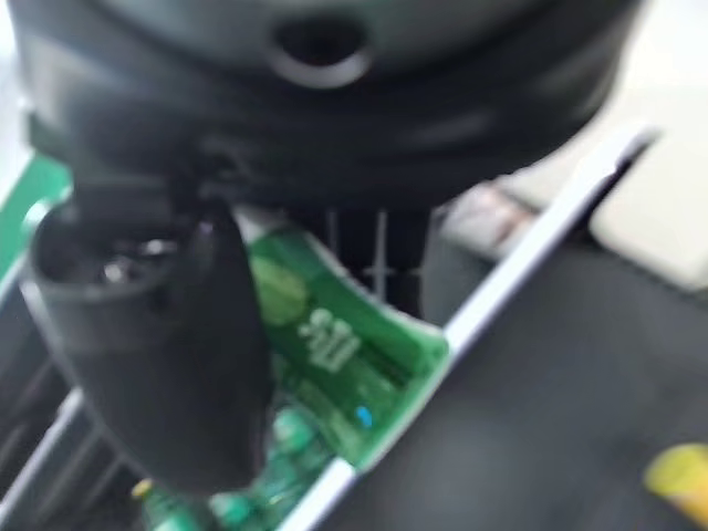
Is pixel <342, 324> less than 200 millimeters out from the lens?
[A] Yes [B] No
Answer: [A] Yes
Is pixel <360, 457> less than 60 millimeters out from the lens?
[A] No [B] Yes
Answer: [A] No
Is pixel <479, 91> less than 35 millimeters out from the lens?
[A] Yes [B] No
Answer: [B] No
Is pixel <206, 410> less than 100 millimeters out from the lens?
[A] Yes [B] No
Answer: [A] Yes
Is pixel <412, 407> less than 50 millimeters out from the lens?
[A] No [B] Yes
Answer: [A] No
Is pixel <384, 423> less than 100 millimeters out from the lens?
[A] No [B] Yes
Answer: [B] Yes
